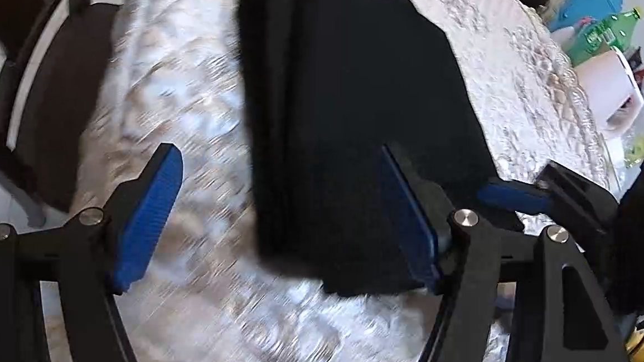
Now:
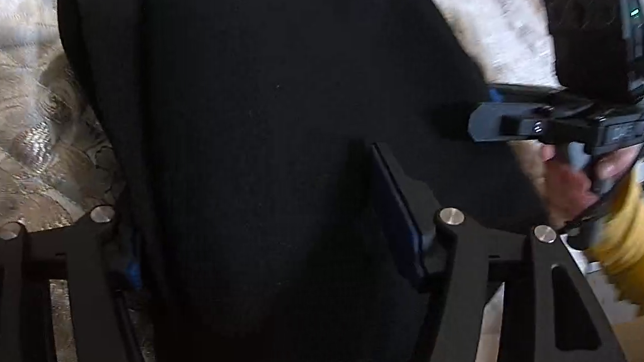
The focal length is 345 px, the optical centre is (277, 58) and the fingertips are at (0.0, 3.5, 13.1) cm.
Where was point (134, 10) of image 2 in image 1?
[290, 24]
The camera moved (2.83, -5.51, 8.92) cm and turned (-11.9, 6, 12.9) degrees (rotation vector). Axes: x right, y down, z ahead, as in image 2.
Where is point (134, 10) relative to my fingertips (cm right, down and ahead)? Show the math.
In image 1: (290, 24)
Lens distortion: too large to triangulate
Depth by eye ≈ 11.4 cm
Right of the camera ≈ -5.1 cm
Down from the camera ≈ -1.7 cm
Offset = (right, down, depth) - fingertips = (-5.1, -1.7, 11.4) - (0.0, 3.5, 13.1) = (-5.1, -5.2, -1.7) cm
Between the fingers? no
